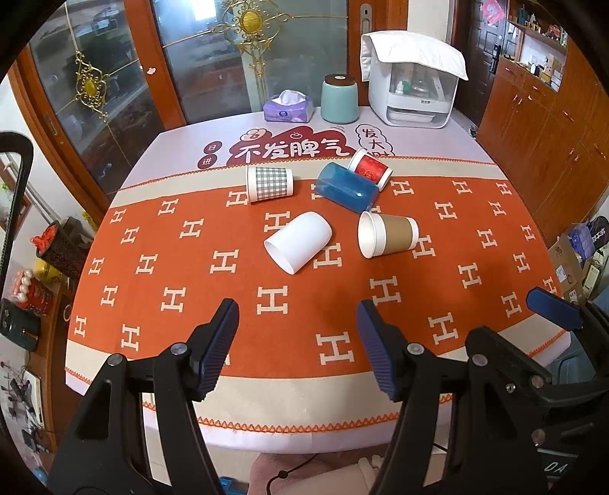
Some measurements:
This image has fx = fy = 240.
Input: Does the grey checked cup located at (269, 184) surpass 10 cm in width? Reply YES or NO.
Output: NO
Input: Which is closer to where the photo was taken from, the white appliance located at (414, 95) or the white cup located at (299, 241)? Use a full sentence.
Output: Measured from the camera, the closer of the white appliance located at (414, 95) and the white cup located at (299, 241) is the white cup.
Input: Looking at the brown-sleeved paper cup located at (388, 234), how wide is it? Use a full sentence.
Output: Measured across, the brown-sleeved paper cup located at (388, 234) comes to 6.1 cm.
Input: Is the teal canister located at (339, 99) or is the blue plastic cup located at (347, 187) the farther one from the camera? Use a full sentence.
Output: Comparing the blue plastic cup located at (347, 187) and the teal canister located at (339, 99), the more distant object is the teal canister.
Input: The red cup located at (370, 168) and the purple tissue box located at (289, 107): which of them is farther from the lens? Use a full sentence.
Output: In terms of distance to the camera, between the red cup located at (370, 168) and the purple tissue box located at (289, 107) the larger belongs to the purple tissue box.
